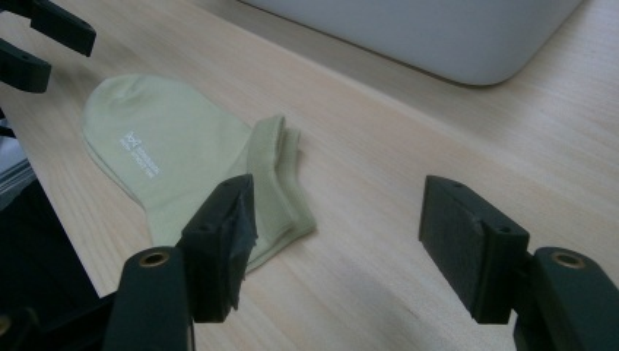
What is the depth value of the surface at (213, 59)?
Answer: ~26.7 cm
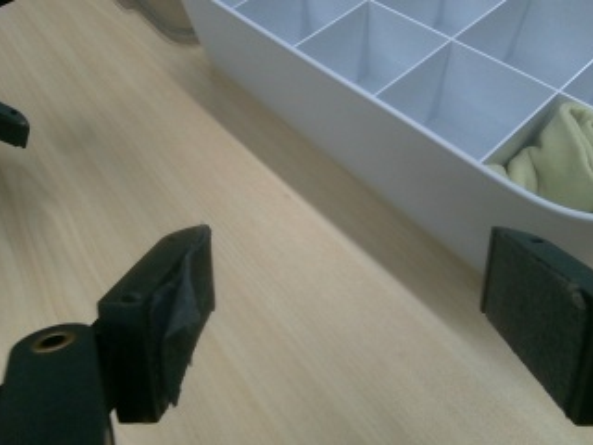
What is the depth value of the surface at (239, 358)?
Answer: ~19.5 cm
